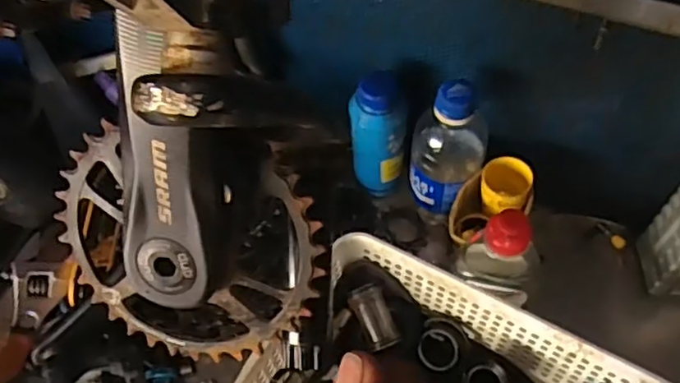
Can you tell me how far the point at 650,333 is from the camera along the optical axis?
1.955 ft

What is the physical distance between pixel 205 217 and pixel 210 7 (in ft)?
0.440

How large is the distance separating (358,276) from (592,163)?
0.231 m

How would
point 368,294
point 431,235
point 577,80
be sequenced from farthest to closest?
1. point 431,235
2. point 368,294
3. point 577,80

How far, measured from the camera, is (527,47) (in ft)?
1.555

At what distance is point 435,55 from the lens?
50.9cm

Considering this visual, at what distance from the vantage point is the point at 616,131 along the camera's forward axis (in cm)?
53.1

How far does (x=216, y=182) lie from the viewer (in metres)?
0.277

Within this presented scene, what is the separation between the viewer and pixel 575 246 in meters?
0.612

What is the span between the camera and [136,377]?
0.464 m

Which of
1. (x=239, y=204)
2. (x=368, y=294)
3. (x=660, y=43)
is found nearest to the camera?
(x=239, y=204)

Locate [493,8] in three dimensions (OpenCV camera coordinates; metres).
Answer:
(0.109, -0.130, 0.454)

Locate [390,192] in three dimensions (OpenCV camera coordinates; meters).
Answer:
(0.050, 0.001, 0.636)

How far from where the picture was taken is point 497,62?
49.7cm

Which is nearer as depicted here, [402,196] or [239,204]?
[239,204]

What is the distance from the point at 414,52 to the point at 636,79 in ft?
0.552

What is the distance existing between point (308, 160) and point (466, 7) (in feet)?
0.674

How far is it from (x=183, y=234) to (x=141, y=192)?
2.6cm

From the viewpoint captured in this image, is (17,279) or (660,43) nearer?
(660,43)

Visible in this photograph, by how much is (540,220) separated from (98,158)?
0.448 meters

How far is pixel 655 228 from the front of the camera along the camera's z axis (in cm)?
54.1

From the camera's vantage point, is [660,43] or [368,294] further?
[368,294]

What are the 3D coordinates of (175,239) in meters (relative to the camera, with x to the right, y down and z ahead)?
(-0.075, 0.022, 0.291)
